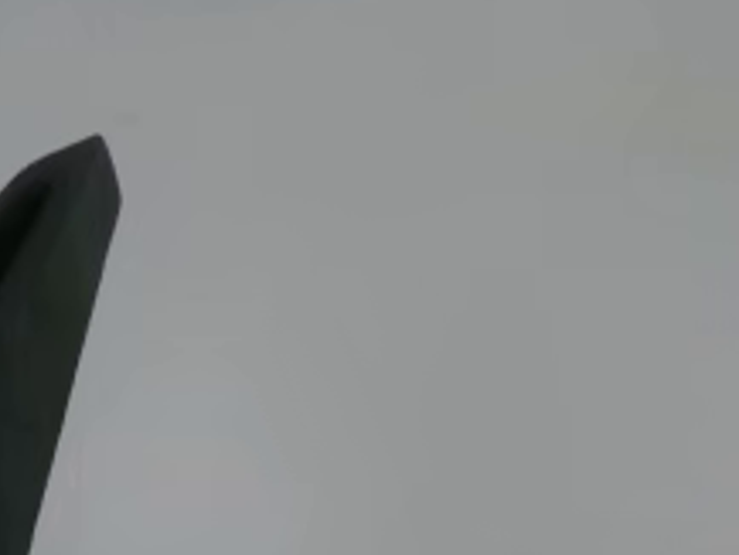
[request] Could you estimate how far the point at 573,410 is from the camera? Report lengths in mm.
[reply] 274 millimetres
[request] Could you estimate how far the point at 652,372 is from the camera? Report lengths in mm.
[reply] 281 millimetres
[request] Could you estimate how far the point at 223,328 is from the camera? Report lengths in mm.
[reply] 304 millimetres
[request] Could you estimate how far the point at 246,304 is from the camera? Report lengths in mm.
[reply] 310 millimetres
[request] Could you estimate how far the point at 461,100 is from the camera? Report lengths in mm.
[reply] 368 millimetres
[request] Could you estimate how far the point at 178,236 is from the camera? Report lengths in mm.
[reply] 331 millimetres
